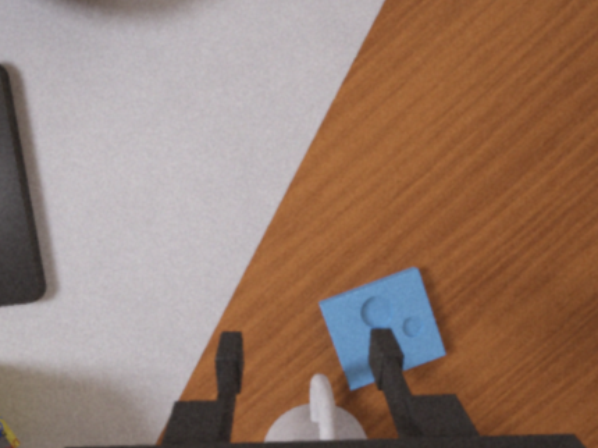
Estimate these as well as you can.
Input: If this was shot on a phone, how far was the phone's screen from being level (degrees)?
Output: approx. 7°
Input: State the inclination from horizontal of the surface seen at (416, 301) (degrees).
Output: approx. 0°
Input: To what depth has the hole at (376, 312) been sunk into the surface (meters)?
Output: approx. 0.004 meters
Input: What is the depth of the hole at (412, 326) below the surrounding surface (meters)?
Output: approx. 0.003 meters
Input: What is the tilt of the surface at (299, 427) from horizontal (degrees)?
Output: approx. 89°
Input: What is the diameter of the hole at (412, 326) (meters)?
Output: approx. 0.015 meters
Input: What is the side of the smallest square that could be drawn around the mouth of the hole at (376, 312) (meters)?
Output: approx. 0.023 meters
